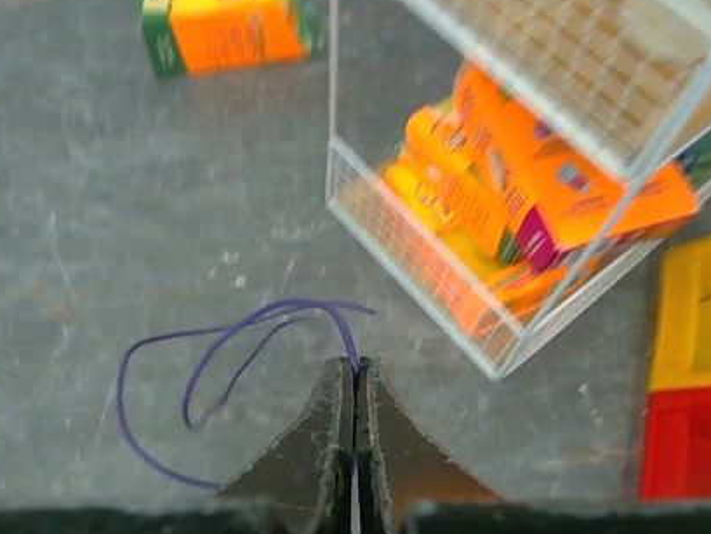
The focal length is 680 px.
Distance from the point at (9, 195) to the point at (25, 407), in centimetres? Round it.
Roughly 18 cm.
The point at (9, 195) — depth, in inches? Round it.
The point at (9, 195) sits about 22 in away.
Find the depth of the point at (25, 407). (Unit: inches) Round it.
18 in.
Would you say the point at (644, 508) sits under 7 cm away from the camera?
Yes.
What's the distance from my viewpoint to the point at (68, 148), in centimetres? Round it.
Approximately 57 cm.
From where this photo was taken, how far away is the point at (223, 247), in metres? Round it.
That's 0.53 m.
